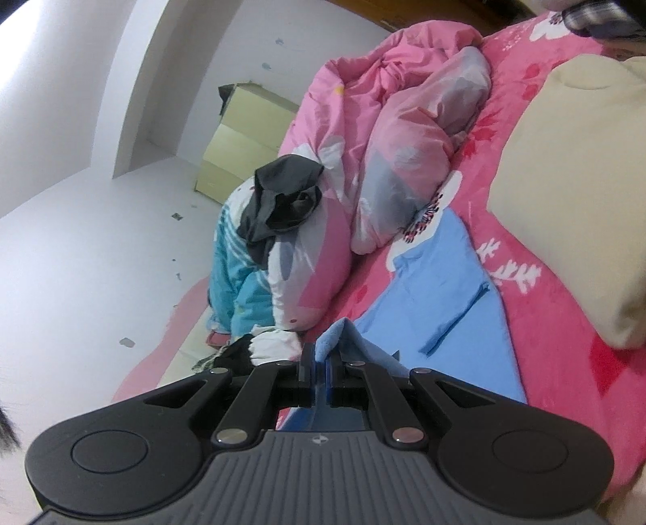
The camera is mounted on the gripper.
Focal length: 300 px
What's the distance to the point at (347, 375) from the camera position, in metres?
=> 0.096 metres
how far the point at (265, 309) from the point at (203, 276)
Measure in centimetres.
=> 115.3 centimetres
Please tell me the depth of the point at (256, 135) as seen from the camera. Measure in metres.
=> 2.174 metres
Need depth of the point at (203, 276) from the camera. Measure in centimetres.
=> 192.9 centimetres
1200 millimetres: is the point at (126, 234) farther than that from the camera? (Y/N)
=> Y
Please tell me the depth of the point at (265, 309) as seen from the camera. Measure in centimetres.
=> 95.4 centimetres
